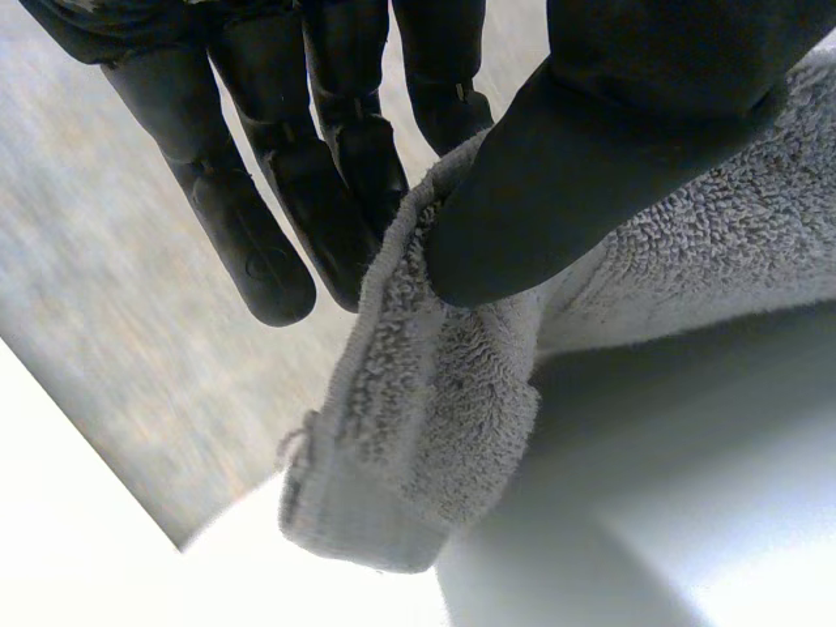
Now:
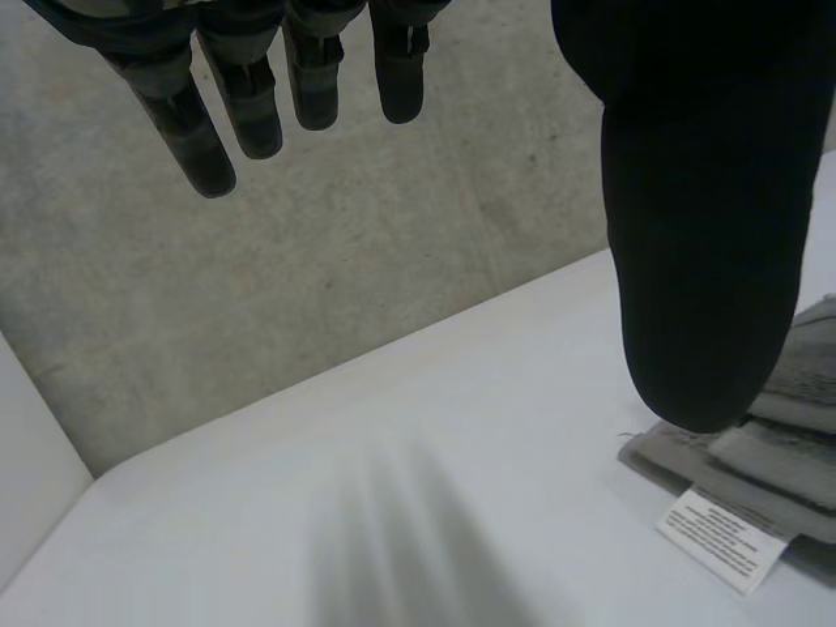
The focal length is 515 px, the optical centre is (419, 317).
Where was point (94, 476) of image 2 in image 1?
[180, 547]
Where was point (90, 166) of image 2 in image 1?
[120, 209]
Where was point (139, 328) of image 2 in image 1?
[199, 375]
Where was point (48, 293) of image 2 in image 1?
[99, 354]
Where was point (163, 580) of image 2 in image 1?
out of view
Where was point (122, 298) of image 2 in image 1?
[176, 346]
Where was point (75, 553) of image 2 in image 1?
out of view
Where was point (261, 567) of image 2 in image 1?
out of view
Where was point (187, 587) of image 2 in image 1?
out of view
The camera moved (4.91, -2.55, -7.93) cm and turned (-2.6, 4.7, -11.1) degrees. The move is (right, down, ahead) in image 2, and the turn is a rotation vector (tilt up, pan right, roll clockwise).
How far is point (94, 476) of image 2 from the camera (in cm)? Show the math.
Match in image 1: (180, 547)
Lens distortion: small
Without the rotation = (180, 547) rotated by (2.6, -4.7, 11.1) degrees = (92, 474)
Parallax in x = 92 - 94 = -2 px, too small to triangulate
Depth: about 62.1 cm
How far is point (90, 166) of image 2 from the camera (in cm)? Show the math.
Match in image 1: (120, 209)
Lens distortion: small
Without the rotation = (120, 209) rotated by (2.6, -4.7, 11.1) degrees = (87, 114)
Parallax in y = 114 - 166 = -52 px
Pixels from centre = 114 - 317 = -203 px
Depth = (focal length * move down - pixels from centre * move ahead) / parallax = (515 * (-2.55) - (-203) * (-7.93)) / (-52) = (-1313.25 - 1609.79) / (-52) = -2923.04 / (-52) = 56.2 cm
